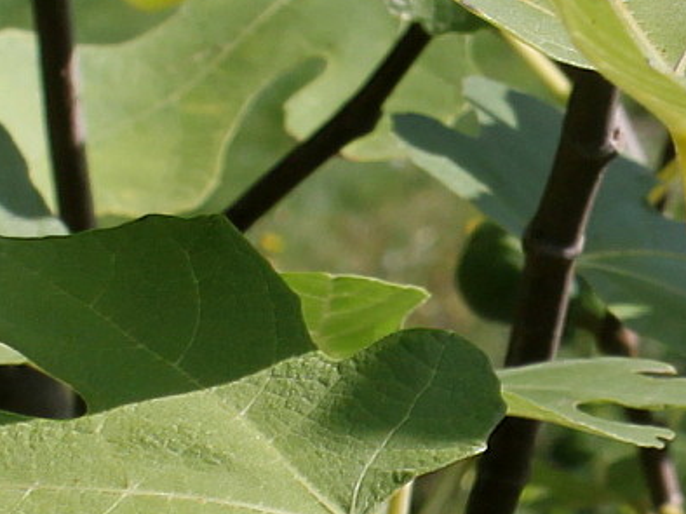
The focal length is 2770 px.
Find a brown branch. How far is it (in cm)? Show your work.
Location: (331, 133)
Edge pixels: (234, 225), (429, 35)
Span in the image = √((429 − 234)² + (225 − 35)²) = 272 px
Real span ≈ 5.8 cm
Distance from the camera = focal length × real span / span in the image = 2770 × 5.8 / 272 = 59.1 cm
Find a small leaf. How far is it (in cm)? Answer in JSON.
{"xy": [33, 492], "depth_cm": 42.3}
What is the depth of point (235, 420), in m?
0.435
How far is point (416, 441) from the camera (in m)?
0.426
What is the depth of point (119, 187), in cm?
66.9
